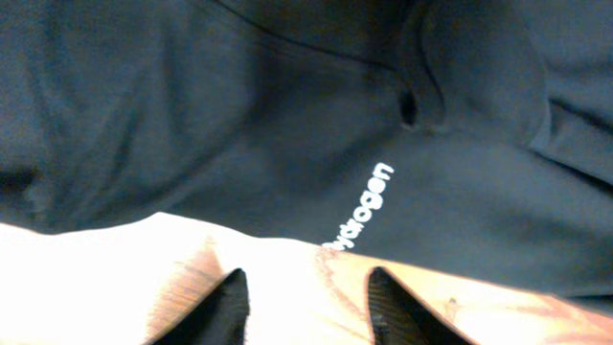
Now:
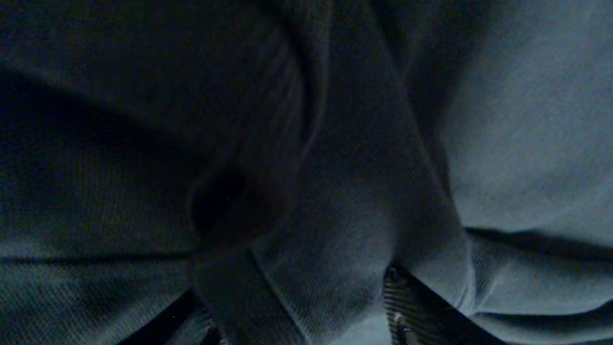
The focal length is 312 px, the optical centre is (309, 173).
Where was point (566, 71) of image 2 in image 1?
out of view
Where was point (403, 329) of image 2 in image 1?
on the gripper
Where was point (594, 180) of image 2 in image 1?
out of view
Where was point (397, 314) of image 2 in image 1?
on the gripper
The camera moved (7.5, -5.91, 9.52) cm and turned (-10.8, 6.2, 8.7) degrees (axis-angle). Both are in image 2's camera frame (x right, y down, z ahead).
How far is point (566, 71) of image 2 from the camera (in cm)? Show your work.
Match in image 1: out of view, so can't triangulate
Depth by eye ≈ 9.3 cm
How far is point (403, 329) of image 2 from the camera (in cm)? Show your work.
Match in image 1: it moves with the camera, so can't triangulate
Depth by eye ≈ 8.2 cm
